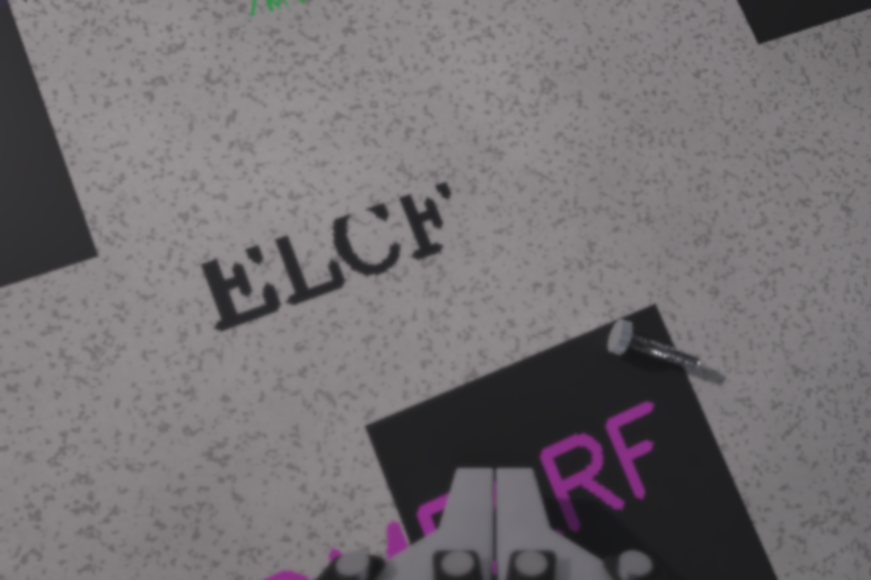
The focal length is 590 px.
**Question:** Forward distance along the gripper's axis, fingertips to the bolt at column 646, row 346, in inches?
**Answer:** About 0.8 in.

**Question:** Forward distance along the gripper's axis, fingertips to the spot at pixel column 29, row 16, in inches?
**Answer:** About 1.6 in.

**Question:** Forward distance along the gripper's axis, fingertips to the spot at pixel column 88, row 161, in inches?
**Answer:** About 1.0 in.

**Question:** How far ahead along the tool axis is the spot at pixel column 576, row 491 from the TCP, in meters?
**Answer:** Something like 0.007 m.

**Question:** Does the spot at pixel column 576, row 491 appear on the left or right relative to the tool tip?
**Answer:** Easy: right.

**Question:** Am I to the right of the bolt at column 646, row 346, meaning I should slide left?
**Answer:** nope

